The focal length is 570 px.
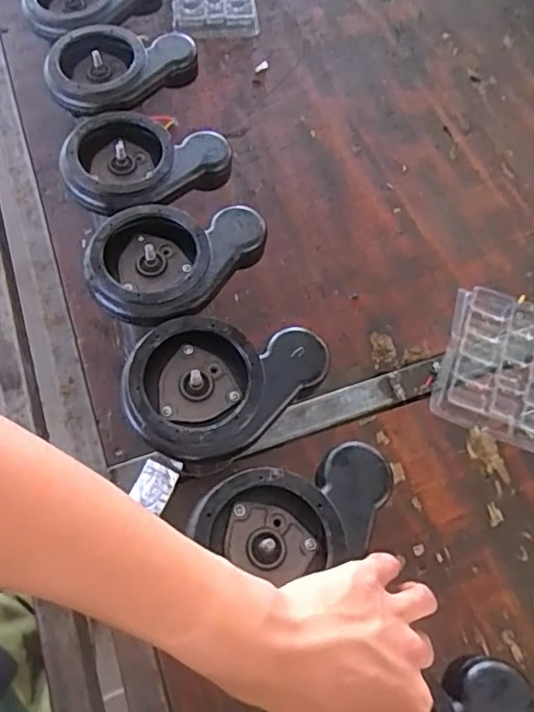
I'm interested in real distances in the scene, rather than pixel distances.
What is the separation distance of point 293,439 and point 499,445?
227mm

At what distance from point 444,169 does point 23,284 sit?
24.04 inches

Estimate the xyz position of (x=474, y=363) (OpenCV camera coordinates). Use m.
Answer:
(0.238, 0.006, 0.690)

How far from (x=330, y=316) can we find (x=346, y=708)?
46.1 cm

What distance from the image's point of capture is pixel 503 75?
92.5cm

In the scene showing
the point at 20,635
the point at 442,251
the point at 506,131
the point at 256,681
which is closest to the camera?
the point at 256,681

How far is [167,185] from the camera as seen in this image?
54.8cm

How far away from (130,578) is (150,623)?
0.084ft

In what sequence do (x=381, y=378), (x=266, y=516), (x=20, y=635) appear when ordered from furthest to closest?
(x=381, y=378)
(x=20, y=635)
(x=266, y=516)

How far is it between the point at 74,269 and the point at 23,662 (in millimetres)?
429

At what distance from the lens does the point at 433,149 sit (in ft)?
2.77

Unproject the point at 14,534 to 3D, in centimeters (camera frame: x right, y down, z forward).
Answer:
(-11.2, 7.8, 24.8)

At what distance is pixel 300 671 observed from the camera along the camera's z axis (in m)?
0.31

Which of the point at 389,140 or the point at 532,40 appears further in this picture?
the point at 532,40

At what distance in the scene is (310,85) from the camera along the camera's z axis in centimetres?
88.8

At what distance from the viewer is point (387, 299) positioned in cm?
72.7

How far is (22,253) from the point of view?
71.0 cm

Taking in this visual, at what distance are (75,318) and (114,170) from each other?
0.662ft

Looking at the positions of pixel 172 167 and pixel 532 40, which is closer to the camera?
pixel 172 167

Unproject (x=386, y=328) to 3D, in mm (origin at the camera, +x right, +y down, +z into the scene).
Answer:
(143, -35, 711)

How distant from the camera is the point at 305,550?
438mm

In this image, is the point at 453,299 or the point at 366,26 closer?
the point at 453,299

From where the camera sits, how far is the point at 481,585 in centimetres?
60.7
